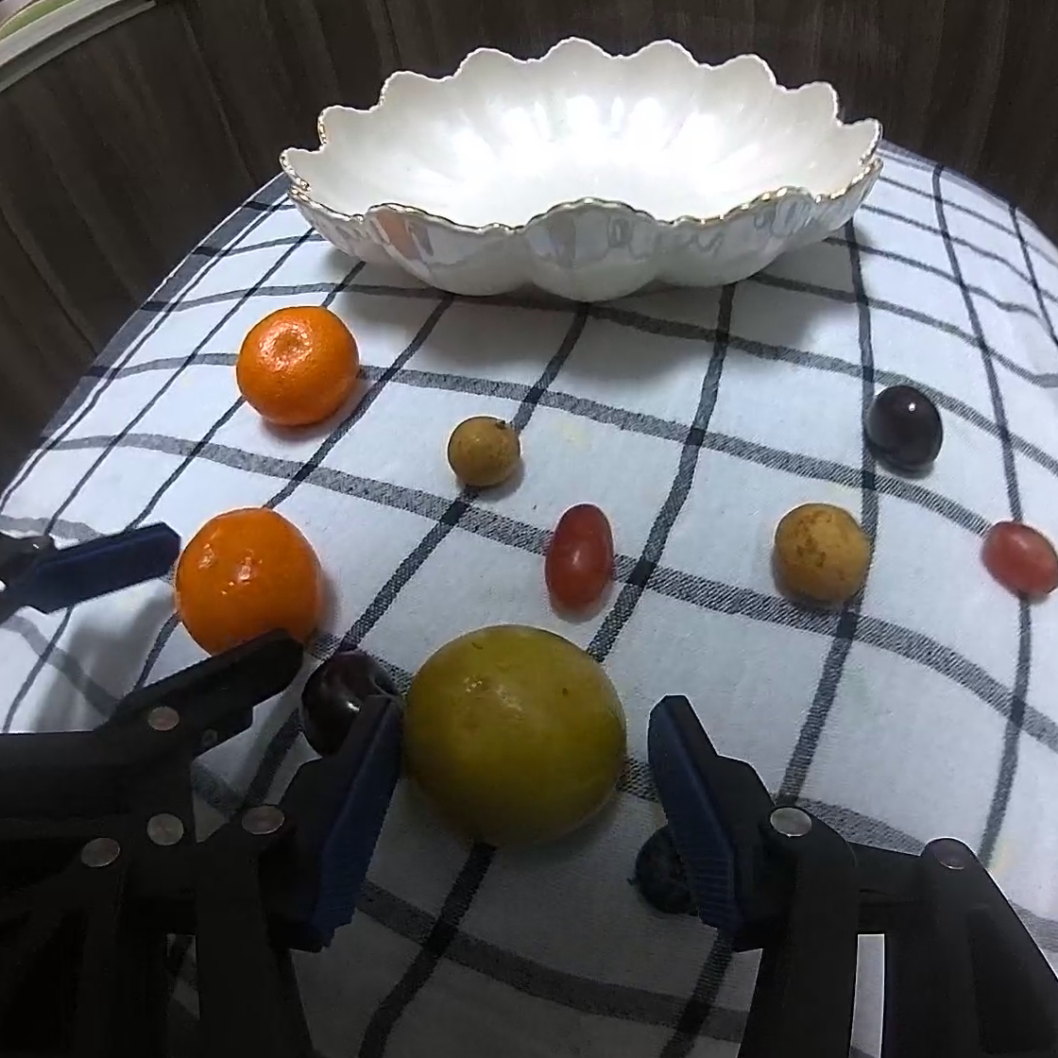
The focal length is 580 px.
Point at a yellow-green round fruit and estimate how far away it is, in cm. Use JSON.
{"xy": [514, 742], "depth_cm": 9.7}
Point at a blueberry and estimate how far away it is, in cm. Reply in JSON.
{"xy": [660, 883], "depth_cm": 10.6}
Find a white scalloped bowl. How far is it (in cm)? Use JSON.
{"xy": [582, 171], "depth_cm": 28.3}
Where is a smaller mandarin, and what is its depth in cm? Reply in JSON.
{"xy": [298, 359], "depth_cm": 18.5}
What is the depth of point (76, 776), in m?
0.078
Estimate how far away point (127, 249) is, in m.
0.656
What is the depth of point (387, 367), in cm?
22.0
